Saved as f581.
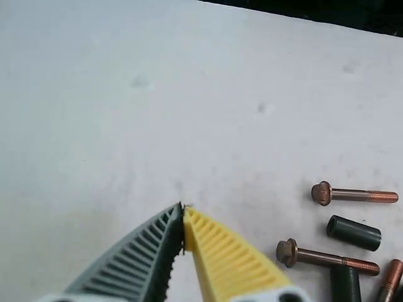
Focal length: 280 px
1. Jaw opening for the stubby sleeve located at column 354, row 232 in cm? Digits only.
1.8
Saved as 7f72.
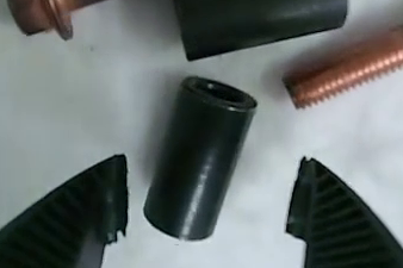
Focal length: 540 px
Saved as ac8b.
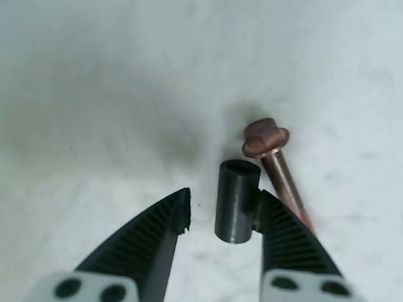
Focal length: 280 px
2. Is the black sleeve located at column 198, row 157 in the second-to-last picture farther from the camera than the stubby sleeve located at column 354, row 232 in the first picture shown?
no
